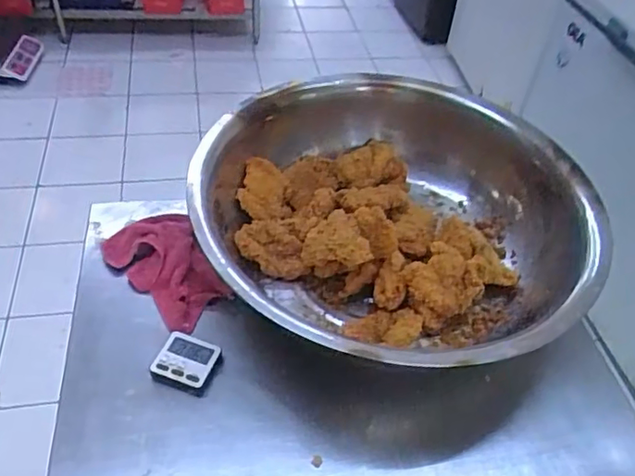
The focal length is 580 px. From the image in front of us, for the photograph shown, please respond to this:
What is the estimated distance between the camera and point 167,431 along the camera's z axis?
684mm

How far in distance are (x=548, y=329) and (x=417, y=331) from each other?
0.176m

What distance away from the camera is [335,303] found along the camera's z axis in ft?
2.756

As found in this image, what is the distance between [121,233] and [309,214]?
28.8 cm

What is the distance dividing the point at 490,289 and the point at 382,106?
35.9 centimetres

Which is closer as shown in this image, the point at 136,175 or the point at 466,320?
the point at 466,320

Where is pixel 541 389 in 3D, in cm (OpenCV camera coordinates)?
(29.3, 19.8, 76.2)

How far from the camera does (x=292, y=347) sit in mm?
793

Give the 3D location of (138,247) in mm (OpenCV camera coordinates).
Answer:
(-267, 14, 868)

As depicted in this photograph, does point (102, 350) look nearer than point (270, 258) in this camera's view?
Yes

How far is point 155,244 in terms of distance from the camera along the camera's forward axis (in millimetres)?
866

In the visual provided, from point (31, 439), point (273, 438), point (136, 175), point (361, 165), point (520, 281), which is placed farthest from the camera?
point (136, 175)

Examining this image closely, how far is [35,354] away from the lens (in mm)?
1860

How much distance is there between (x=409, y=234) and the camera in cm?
90.8

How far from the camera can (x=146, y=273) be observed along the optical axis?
0.846 metres

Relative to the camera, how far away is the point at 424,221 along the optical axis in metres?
0.934

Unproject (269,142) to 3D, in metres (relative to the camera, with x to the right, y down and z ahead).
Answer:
(-0.078, -0.156, 0.952)

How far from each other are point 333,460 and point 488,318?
308mm

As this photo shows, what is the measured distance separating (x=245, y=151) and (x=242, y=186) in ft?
0.193

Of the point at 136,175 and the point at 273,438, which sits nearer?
the point at 273,438

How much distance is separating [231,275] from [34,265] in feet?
5.899

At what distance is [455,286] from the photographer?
786mm

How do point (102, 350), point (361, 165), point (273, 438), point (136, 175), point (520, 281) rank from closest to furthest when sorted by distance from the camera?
point (273, 438) < point (102, 350) < point (520, 281) < point (361, 165) < point (136, 175)
